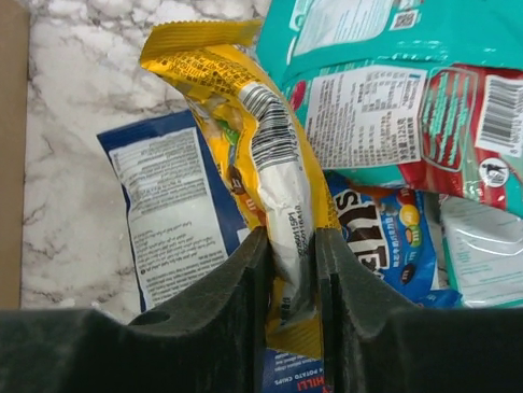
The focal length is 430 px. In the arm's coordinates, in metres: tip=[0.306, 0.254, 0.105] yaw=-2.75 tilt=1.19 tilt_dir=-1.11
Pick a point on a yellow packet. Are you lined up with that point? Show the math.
Yellow packet: at (265, 159)
Going straight down, the gripper lands at: (294, 234)
Error right in the picture: about -0.006 m
Error up in the picture: about 0.022 m
Picture right, in the arm's axes = (cos(yaw), sin(yaw)) = (cos(-2.75), sin(-2.75)) = (-0.924, -0.382)
Picture up, in the arm's axes = (-sin(yaw), cos(yaw)) = (0.382, -0.924)
Move = error right * picture right + error up * picture up = -0.006 * (-0.924, -0.382) + 0.022 * (0.382, -0.924) = (0.014, -0.018) m
New position = tip + move = (0.306, 0.254) + (0.014, -0.018) = (0.320, 0.236) m
Distance to move = sqrt(0.014^2 + (-0.018)^2) = 0.023 m
Lined up (within 0.02 m)? 0.023 >= 0.02, so no
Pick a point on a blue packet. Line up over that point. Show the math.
Blue packet: at (186, 224)
Going straight down, the gripper lands at: (294, 234)
Error right in the picture: about -0.074 m
Error up in the picture: about 0.021 m
Picture right, in the arm's axes = (cos(yaw), sin(yaw)) = (cos(-2.75), sin(-2.75)) = (-0.924, -0.382)
Picture up, in the arm's axes = (-sin(yaw), cos(yaw)) = (0.382, -0.924)
Move = error right * picture right + error up * picture up = -0.074 * (-0.924, -0.382) + 0.021 * (0.382, -0.924) = (0.076, 0.009) m
New position = tip + move = (0.306, 0.254) + (0.076, 0.009) = (0.382, 0.263) m
Distance to move = sqrt(0.076^2 + 0.009^2) = 0.077 m
Lined up before moving (within 0.02 m)? 0.077 >= 0.02, so no
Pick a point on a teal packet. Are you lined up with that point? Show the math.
Teal packet: at (415, 94)
Going straight down, the gripper lands at: (294, 234)
Error right in the picture: about 0.048 m
Error up in the picture: about 0.062 m
Picture right, in the arm's axes = (cos(yaw), sin(yaw)) = (cos(-2.75), sin(-2.75)) = (-0.924, -0.382)
Picture up, in the arm's axes = (-sin(yaw), cos(yaw)) = (0.382, -0.924)
Move = error right * picture right + error up * picture up = 0.048 * (-0.924, -0.382) + 0.062 * (0.382, -0.924) = (-0.021, -0.076) m
New position = tip + move = (0.306, 0.254) + (-0.021, -0.076) = (0.285, 0.178) m
Distance to move = sqrt((-0.021)^2 + (-0.076)^2) = 0.079 m
Lined up (within 0.02 m)? 0.079 >= 0.02, so no
